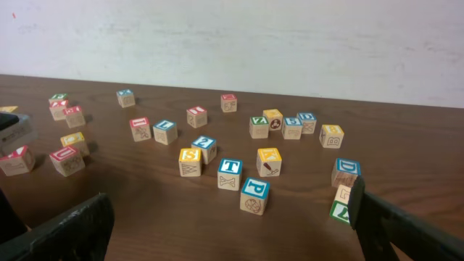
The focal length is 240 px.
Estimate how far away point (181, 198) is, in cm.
31.3
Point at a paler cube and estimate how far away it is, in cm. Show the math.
Location: (191, 154)
Edge pixels: (190, 148), (190, 176)
Span in pixels = 176 - 148 = 28 px
True span ≈ 4.0 cm
Depth = focal length * true span / span in pixels = 240 * 4.0 / 28 = 34.3 cm
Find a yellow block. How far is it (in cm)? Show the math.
Location: (270, 155)
Edge pixels: (260, 155), (279, 154)
Span in pixels = sqrt((279 - 260)^2 + (155 - 154)^2) = 19 px
True span ≈ 2.9 cm
Depth = focal length * true span / span in pixels = 240 * 2.9 / 19 = 36.6 cm
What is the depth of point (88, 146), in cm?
40.7
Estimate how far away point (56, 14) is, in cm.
59.1
